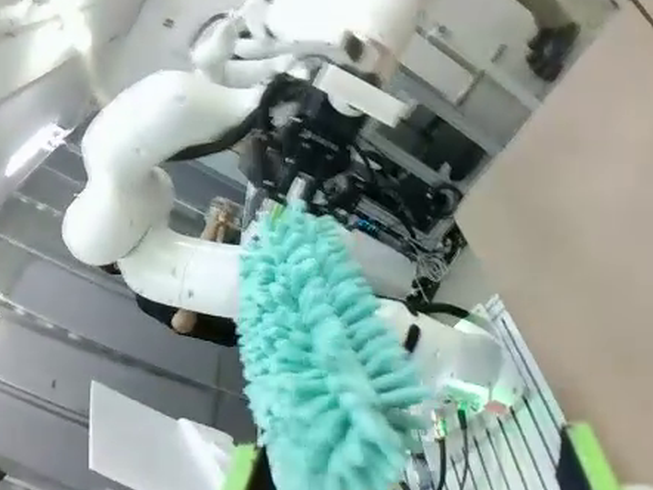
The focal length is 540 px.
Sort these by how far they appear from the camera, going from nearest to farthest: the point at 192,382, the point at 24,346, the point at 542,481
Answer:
the point at 542,481 < the point at 24,346 < the point at 192,382

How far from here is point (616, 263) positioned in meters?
0.565

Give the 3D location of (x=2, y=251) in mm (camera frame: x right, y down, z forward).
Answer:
(-2208, -2, 3216)

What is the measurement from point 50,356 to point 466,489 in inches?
114.77

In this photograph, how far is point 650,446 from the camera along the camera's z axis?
41.6cm

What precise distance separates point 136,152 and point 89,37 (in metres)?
3.898

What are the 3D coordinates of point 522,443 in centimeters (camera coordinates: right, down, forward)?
(29.1, 29.0, 72.2)

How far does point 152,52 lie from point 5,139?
2286mm

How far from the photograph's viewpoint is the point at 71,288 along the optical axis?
3.385 metres

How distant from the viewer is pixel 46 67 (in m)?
3.348

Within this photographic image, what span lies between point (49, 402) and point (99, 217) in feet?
8.547

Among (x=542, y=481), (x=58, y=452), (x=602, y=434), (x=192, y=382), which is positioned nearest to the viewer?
(x=602, y=434)

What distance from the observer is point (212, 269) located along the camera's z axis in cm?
74.7

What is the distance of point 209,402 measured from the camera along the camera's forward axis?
3368mm

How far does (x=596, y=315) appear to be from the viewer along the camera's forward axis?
56.0cm

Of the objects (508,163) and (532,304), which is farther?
(508,163)

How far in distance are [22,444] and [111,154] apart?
2.532 metres

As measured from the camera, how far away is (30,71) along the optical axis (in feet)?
10.308

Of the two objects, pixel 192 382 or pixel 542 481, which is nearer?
pixel 542 481

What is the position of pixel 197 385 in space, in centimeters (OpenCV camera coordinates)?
(-86.9, 92.8, 343.3)

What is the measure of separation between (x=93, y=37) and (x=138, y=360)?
2616mm

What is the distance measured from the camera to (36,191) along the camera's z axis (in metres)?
3.797

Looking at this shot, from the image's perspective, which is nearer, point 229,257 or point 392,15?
point 392,15
